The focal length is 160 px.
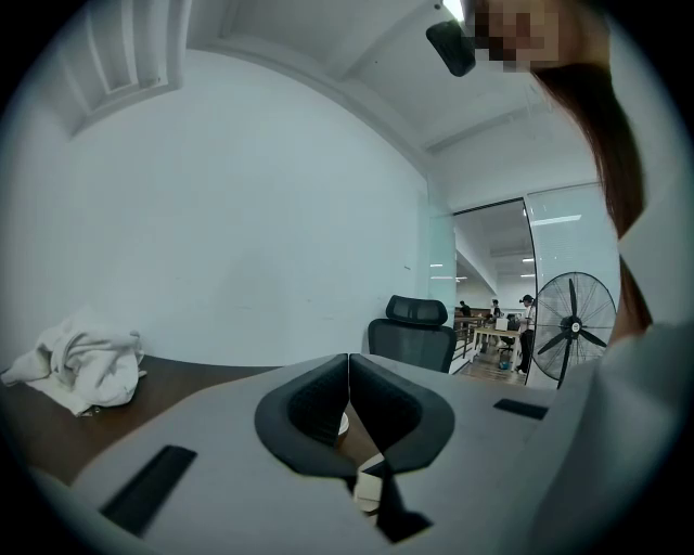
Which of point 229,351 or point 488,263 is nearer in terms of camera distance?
point 229,351

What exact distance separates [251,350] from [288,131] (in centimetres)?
118.6

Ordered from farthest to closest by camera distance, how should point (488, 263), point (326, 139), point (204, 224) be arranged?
point (488, 263), point (326, 139), point (204, 224)

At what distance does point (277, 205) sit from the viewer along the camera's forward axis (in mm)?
717

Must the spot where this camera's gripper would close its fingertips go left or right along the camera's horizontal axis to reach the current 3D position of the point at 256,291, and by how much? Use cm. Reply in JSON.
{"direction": "left", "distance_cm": 40.4}

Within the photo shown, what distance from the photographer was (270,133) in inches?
26.87

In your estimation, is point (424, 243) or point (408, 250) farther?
point (424, 243)

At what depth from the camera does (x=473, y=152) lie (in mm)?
1816

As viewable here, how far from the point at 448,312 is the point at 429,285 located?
0.532 metres

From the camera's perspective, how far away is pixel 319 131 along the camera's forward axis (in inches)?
34.19

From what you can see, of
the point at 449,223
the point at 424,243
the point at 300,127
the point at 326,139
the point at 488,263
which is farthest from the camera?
the point at 488,263

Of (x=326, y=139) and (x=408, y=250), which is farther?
(x=408, y=250)

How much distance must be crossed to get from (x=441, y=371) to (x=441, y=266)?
111.0 centimetres

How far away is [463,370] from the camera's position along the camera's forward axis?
263.3 cm

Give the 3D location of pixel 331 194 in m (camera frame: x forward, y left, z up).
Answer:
(0.904, 0.100, 0.486)

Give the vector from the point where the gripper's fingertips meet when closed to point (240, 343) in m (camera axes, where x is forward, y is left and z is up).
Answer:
(0.485, 0.466, -0.229)

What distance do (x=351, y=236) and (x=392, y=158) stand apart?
1.014m

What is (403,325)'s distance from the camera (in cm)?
97.6

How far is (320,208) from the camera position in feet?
2.815

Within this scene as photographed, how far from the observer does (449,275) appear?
1719mm

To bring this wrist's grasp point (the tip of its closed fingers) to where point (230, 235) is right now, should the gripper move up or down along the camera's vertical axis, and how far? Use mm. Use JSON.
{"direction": "up", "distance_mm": 226}

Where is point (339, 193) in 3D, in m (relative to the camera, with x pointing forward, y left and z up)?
(0.945, 0.051, 0.514)

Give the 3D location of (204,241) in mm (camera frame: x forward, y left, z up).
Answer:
(531, 581, 144)

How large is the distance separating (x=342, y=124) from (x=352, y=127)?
0.375ft

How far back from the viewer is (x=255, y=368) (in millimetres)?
608

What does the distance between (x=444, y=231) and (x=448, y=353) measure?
54.39 inches

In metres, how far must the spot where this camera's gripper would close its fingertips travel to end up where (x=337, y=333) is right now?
0.829
